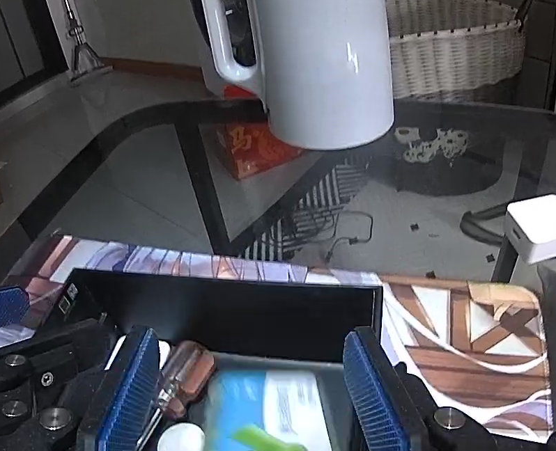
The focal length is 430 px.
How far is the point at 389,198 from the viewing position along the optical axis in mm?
1009

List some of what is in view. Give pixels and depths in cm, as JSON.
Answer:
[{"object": "white charger block", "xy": [544, 230], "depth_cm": 27.9}]

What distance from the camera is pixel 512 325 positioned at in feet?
0.81

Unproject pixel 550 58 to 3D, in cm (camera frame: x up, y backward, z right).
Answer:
(44.4, -90.6, 73.3)

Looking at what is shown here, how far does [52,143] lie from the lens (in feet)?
5.46

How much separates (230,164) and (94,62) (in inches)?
66.21

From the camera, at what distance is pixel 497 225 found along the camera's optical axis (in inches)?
34.82

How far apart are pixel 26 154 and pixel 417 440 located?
1.95 meters

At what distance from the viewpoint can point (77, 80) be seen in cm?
223.3

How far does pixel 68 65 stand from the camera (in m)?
2.23

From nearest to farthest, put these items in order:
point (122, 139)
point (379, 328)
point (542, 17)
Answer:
point (379, 328)
point (122, 139)
point (542, 17)

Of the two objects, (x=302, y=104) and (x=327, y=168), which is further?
(x=327, y=168)

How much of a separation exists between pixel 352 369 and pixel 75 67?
2.63m

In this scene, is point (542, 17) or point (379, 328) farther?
point (542, 17)

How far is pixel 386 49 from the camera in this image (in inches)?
15.87

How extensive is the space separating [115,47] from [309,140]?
2134mm

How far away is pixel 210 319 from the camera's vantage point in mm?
236

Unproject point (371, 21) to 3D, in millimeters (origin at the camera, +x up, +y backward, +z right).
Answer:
(195, -371, 92)
